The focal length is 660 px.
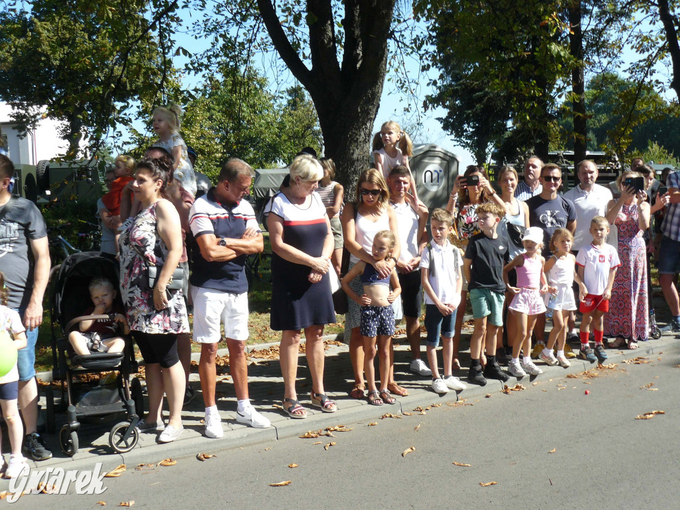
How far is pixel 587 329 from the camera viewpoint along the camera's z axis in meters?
7.82

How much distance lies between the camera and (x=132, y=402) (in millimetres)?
4926

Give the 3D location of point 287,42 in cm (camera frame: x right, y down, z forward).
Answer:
(-78, -313, 976)

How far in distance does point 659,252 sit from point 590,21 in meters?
8.32

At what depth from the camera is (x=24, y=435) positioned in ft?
16.1

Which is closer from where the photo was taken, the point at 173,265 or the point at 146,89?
the point at 173,265

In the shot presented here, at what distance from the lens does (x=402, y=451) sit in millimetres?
4980

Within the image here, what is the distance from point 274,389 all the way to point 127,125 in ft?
20.4

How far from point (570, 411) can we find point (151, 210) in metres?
4.02

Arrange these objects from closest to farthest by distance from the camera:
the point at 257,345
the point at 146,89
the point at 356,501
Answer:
the point at 356,501, the point at 257,345, the point at 146,89

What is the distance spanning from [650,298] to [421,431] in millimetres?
5090

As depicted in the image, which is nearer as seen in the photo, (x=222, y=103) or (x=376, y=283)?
(x=376, y=283)

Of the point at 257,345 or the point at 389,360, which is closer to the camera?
the point at 389,360

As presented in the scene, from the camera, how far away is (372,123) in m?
9.50

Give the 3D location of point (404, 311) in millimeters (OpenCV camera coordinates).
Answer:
(694, 608, 7094)

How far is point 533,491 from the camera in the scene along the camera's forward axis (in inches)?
165

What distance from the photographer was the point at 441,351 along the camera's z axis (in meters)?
8.28

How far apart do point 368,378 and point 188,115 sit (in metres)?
18.8

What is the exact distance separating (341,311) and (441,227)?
4.15 feet

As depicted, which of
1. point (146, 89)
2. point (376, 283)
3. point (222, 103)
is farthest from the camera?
point (222, 103)

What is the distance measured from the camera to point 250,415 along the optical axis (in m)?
5.47

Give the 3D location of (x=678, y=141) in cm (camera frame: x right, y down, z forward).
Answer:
(3925, -1314, 7681)

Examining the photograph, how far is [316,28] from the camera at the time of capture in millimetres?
9617
